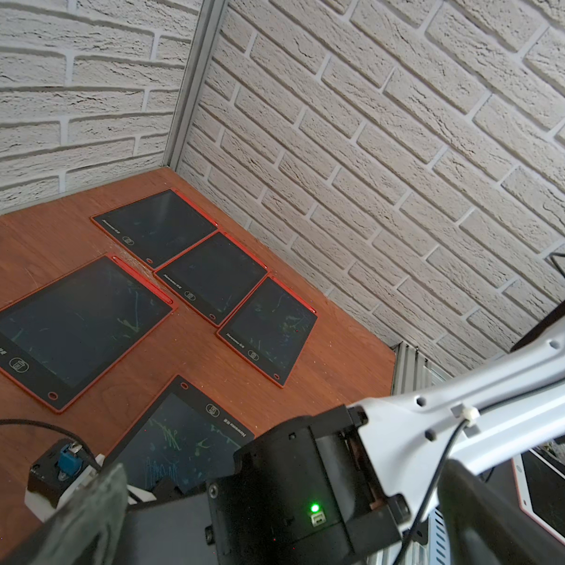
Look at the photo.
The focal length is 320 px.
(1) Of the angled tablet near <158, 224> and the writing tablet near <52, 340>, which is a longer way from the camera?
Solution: the angled tablet
